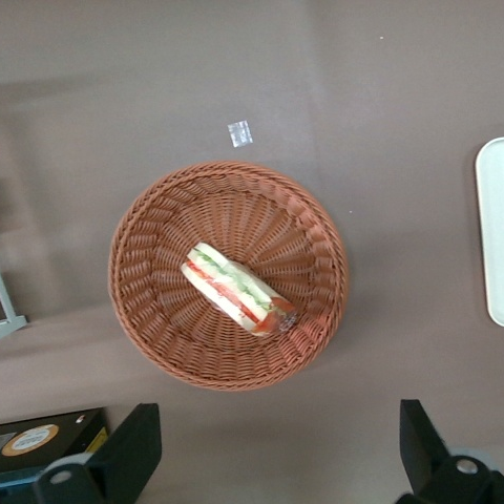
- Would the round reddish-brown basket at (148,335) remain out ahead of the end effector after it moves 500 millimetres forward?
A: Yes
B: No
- B
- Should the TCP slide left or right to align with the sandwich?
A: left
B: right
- A
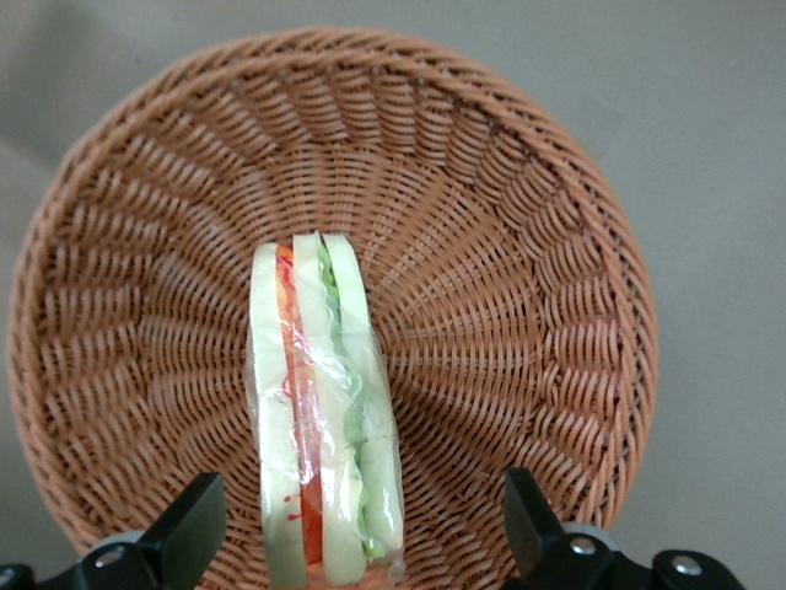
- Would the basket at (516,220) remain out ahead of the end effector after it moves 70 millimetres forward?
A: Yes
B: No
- A
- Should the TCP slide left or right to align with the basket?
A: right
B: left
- A
